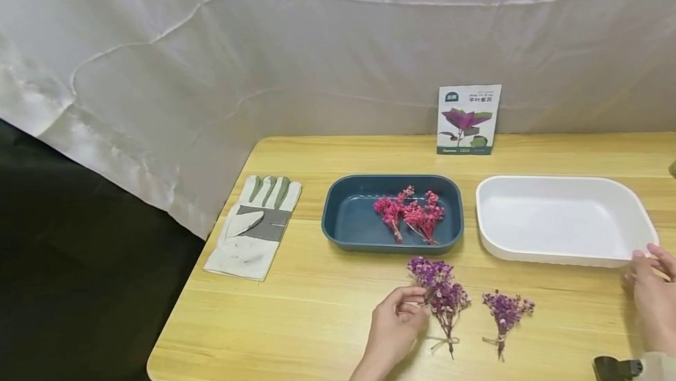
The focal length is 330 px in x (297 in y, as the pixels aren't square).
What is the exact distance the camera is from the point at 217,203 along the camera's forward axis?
29.16 inches

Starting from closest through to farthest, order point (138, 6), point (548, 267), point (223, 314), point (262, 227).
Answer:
1. point (138, 6)
2. point (548, 267)
3. point (223, 314)
4. point (262, 227)

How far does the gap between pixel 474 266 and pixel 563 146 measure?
39.3 cm

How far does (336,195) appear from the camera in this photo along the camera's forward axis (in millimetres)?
705

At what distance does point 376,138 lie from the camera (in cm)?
81.5

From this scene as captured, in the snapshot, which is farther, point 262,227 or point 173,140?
point 262,227

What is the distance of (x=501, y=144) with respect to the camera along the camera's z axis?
0.742 meters

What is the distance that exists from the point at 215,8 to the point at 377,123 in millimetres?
424

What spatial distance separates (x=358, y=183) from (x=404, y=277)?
0.764ft

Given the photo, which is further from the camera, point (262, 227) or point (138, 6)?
point (262, 227)

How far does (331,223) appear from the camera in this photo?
667 mm

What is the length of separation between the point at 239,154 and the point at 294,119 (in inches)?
6.61

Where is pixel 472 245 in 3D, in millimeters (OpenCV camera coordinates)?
(241, 107, 585)

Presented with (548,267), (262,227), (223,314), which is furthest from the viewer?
(262,227)

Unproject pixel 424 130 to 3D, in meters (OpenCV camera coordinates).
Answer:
(0.212, -0.162, 0.783)

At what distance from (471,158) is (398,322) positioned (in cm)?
44.5

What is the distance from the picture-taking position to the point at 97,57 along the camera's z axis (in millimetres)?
452

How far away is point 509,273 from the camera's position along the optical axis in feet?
1.814

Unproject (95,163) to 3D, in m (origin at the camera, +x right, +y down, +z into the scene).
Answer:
(-0.328, -0.041, 0.457)

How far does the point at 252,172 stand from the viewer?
31.63 inches

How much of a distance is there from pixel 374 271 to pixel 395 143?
35.0 cm

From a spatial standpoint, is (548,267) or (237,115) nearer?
(548,267)

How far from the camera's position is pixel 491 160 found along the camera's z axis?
28.02 inches
